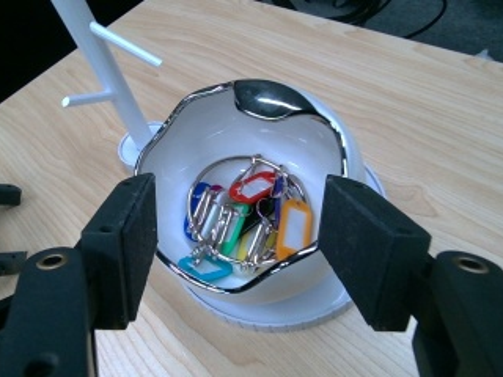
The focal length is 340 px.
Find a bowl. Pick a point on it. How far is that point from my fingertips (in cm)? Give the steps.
Where the fingertips would meet: pixel (238, 208), depth ≈ 11.2 cm
Bowl: pixel (230, 118), depth ≈ 23.9 cm
Ahead = object depth - fingertip depth = 23.9 - 11.2 = 12.7 cm
Right of the fingertips ≈ 0.4 cm
Down from the fingertips ≈ -5.5 cm
Distance = √(ahead² + right² + down²) = √(12.7² + 0.4² + (-5.5)²) = 13.8 cm
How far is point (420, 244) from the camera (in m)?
0.070
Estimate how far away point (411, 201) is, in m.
0.252
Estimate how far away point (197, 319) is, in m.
0.241
